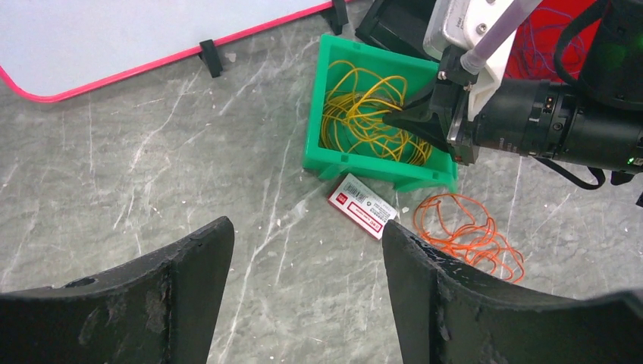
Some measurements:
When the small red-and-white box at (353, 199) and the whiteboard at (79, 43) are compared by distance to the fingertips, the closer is the small red-and-white box.
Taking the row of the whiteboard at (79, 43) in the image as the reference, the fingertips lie below it.
